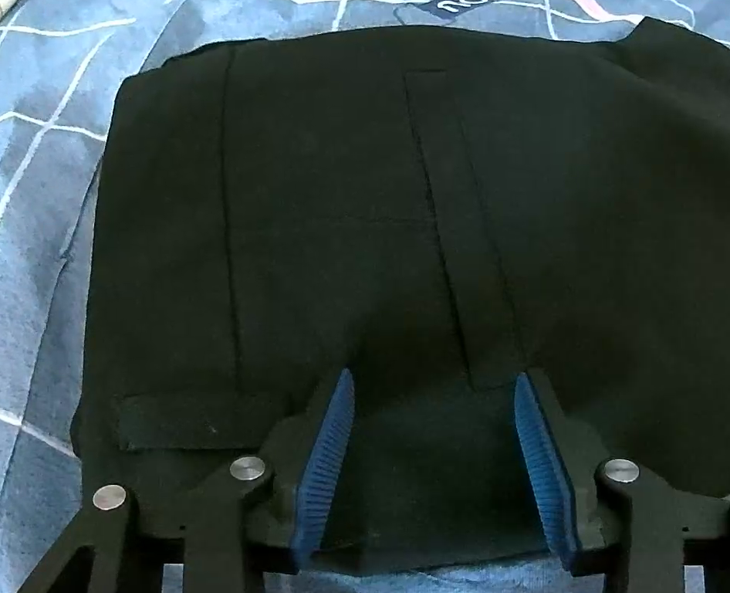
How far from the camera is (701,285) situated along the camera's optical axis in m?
0.125

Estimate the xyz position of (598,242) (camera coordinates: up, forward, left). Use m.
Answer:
(0.016, 0.131, -0.071)

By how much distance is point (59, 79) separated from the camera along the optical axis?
175mm

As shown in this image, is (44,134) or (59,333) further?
(44,134)

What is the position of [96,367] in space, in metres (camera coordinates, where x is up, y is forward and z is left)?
(-0.021, 0.118, 0.077)

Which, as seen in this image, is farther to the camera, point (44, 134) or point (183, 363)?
point (44, 134)

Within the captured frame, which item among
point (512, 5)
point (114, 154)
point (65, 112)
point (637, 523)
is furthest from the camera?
point (512, 5)

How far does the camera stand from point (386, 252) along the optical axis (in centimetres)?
13.0

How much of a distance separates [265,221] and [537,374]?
0.277 feet

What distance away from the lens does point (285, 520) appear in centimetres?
7.3

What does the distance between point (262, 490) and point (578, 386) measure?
0.279ft

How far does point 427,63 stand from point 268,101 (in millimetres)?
58

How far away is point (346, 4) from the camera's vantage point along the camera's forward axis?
23.3 cm

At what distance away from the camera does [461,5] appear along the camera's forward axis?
0.763ft

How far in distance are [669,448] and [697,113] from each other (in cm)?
14.0

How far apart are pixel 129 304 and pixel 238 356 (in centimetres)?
3.7

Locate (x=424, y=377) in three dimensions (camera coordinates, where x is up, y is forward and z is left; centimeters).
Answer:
(-2.1, 11.9, -1.5)

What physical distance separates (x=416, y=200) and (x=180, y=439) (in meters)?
0.093

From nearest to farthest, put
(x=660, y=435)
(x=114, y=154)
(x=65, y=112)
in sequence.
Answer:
1. (x=660, y=435)
2. (x=114, y=154)
3. (x=65, y=112)

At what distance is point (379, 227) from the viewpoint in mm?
133

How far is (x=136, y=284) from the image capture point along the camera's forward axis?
0.416ft

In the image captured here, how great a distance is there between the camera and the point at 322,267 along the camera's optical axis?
12.9cm
